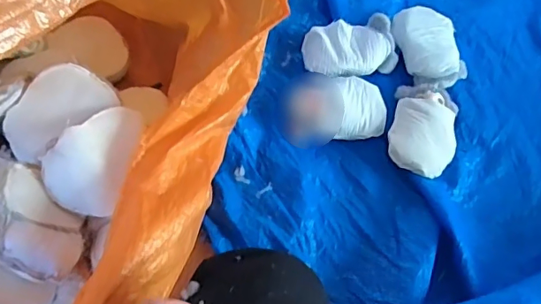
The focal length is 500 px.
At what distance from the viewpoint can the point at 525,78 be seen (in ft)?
3.307

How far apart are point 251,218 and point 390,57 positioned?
0.418m

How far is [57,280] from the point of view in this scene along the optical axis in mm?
697

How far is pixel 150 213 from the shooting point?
65.7 centimetres

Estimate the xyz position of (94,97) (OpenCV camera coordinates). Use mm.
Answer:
(-275, -85, 776)

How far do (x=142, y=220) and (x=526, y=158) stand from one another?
0.701m

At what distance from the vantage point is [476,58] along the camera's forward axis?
3.342 feet

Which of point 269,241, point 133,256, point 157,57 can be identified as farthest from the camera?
point 157,57

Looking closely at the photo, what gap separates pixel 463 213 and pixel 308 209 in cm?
27.3

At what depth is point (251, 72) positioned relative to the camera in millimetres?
831

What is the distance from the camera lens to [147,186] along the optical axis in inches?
27.10

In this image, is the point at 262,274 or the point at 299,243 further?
the point at 299,243

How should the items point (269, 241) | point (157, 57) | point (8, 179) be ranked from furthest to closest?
point (157, 57)
point (269, 241)
point (8, 179)

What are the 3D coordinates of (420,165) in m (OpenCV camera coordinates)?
(0.261, 0.024, 0.868)

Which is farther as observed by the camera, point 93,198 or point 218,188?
point 218,188

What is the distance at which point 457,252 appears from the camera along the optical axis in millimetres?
779

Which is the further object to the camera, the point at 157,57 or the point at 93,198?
the point at 157,57

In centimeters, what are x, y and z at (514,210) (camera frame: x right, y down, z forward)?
(42.8, 10.3, 87.1)

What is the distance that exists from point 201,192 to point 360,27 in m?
0.490

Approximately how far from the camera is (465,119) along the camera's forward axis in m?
0.952

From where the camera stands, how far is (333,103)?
2.940 ft

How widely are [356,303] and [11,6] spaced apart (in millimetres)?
610

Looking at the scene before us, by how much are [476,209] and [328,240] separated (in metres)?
0.271
